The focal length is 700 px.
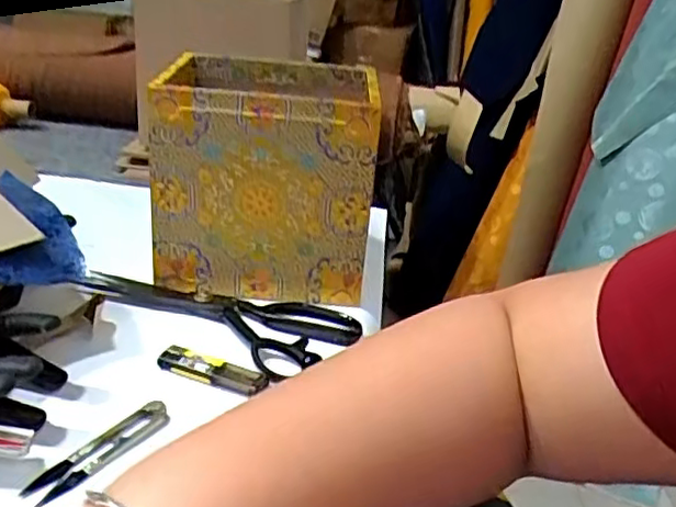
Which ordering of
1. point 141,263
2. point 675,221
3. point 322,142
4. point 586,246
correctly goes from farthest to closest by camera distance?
point 586,246 → point 675,221 → point 141,263 → point 322,142

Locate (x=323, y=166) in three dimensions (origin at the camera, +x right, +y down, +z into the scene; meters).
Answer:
(-0.012, -0.069, 0.557)

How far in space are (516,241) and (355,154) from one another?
1.327 meters

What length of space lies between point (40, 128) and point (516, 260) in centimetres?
127.5

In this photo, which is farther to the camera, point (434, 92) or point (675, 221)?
point (675, 221)

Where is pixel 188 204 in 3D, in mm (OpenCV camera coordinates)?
(-123, -40, 577)

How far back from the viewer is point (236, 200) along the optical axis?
574 mm

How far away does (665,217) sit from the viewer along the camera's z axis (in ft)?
4.268

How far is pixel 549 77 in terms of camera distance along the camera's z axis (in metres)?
1.489

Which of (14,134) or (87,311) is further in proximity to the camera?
(14,134)

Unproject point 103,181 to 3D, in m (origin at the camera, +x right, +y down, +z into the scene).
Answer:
(-0.272, -0.084, 0.817)

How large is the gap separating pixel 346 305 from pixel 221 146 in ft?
0.565

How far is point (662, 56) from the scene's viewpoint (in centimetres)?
123.0

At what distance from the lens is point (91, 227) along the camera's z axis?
0.874 m

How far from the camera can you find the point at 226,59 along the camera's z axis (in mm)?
638

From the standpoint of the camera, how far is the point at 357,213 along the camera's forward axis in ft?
1.894

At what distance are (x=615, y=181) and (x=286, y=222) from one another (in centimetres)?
93.9

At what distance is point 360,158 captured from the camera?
55.5 cm

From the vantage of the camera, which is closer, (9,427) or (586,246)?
(9,427)

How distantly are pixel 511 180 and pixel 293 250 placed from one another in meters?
1.231

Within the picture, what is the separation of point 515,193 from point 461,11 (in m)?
1.072

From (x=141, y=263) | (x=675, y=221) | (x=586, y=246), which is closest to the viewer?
(x=141, y=263)

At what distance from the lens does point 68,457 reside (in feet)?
1.425
